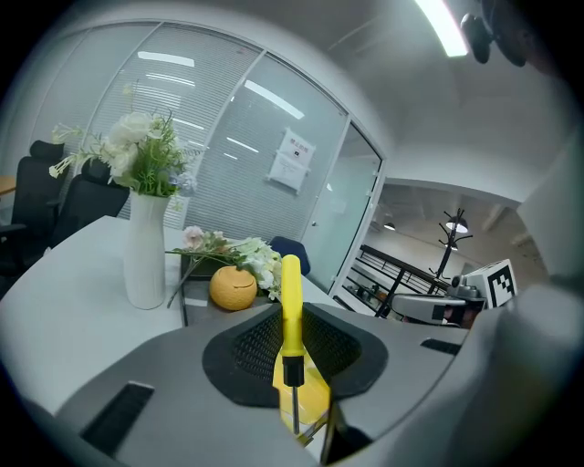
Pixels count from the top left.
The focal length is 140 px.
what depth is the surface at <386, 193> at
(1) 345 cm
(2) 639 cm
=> 1
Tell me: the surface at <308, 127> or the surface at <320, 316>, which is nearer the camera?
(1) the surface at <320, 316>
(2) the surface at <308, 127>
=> 1
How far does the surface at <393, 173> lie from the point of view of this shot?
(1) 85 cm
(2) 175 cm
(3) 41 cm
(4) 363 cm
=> 2
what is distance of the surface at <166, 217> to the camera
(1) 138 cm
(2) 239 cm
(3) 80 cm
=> 3
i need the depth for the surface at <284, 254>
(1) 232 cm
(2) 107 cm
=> 2
